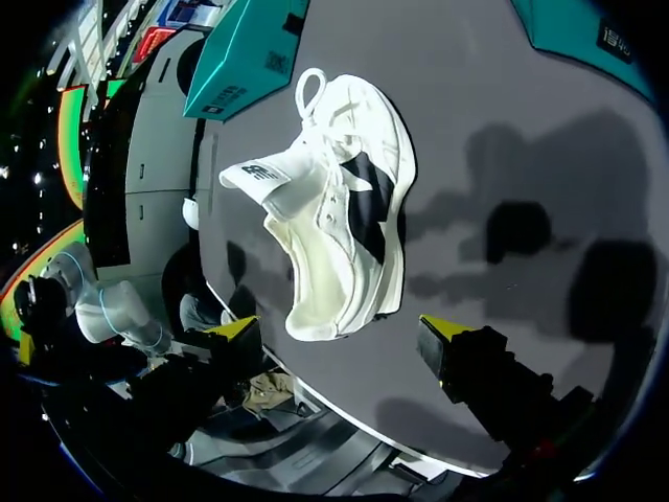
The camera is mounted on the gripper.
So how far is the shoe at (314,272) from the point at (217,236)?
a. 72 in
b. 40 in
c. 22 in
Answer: c
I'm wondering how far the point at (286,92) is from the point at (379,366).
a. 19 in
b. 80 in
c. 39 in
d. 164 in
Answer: a
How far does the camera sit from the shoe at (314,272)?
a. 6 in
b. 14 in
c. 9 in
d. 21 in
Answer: c
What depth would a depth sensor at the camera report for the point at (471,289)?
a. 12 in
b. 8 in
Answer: b
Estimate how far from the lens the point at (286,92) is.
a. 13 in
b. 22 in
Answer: a
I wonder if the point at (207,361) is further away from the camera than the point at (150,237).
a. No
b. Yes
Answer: a
